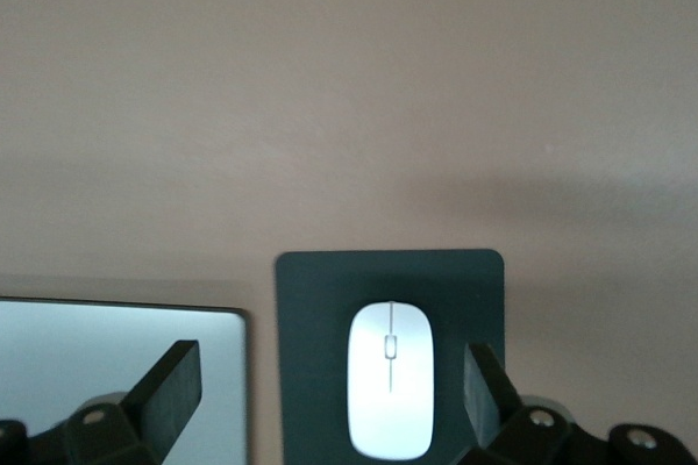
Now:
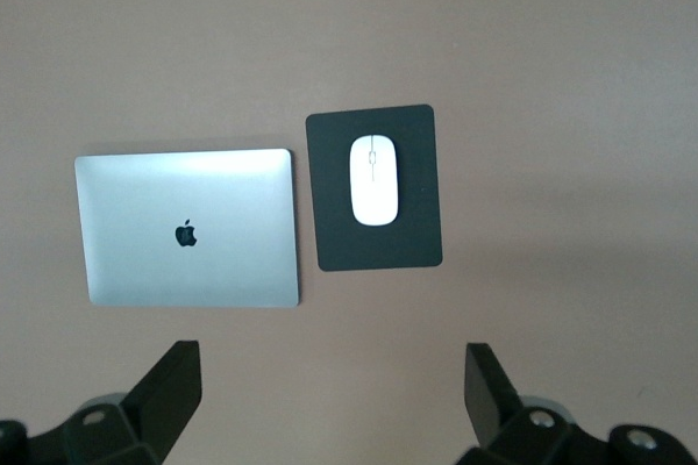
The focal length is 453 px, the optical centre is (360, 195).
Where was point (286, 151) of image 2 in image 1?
[238, 315]
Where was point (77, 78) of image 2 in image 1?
out of view
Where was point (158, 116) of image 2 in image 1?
[27, 232]
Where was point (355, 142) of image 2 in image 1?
[361, 312]
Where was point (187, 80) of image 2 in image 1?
[79, 176]
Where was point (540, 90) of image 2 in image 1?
out of view
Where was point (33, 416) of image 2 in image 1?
out of view
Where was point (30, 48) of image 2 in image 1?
out of view
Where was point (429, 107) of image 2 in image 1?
[496, 254]
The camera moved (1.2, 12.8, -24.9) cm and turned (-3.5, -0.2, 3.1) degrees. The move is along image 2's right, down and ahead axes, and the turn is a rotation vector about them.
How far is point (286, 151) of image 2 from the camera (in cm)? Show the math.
Same point in image 1: (238, 315)
Lens distortion: small
With the camera's turn undone = (238, 315) rotated by (3.5, 0.2, -3.1) degrees = (247, 292)
Parallax in y = 292 - 151 = 141 px
Pixels from centre = 292 - 195 = 97 px
Depth = (focal length * move down - pixels from centre * move ahead) / parallax = (453 * 12.8 - 97 * (-24.9)) / 141 = (5798.4 - (-2415.3)) / 141 = 8213.7 / 141 = 58.3 cm
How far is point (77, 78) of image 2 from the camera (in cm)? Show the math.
Same point in image 1: out of view, so can't triangulate
Estimated depth ≈ 60.9 cm
